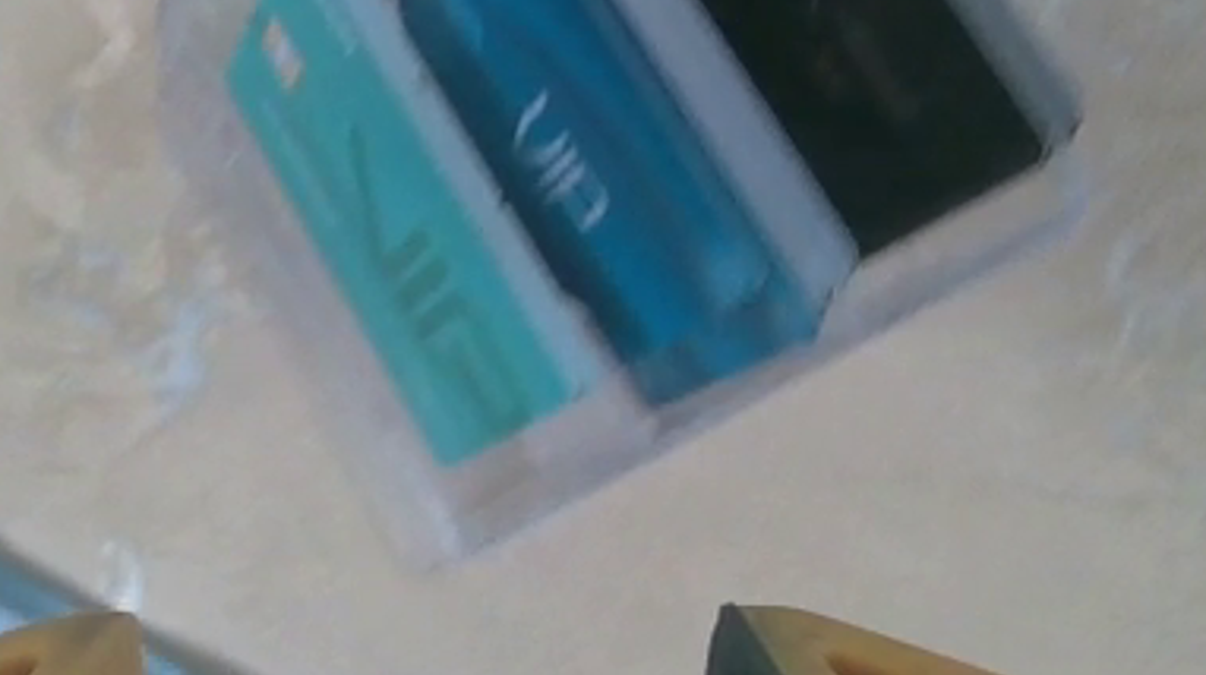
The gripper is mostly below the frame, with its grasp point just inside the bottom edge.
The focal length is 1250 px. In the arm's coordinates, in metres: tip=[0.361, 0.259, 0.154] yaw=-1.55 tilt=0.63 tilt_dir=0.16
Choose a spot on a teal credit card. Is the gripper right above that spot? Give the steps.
Teal credit card: pixel (484, 351)
Going straight down, the gripper lands at: (514, 519)
Gap right in the picture: about -0.003 m
Gap up in the picture: about 0.029 m
Picture right, in the arm's axes = (cos(yaw), sin(yaw)) = (cos(-1.55), sin(-1.55)) = (0.021, -1.000)
Picture up, in the arm's axes = (-sin(yaw), cos(yaw)) = (1.000, 0.021)
Move = gap right * picture right + gap up * picture up = -0.003 * (0.021, -1.000) + 0.029 * (1.000, 0.021) = (0.029, 0.004) m
New position = tip + move = (0.361, 0.259) + (0.029, 0.004) = (0.390, 0.263) m
Distance to move = sqrt(0.029^2 + 0.004^2) = 0.029 m
Lined up (within 0.02 m)? 0.029 >= 0.02, so no
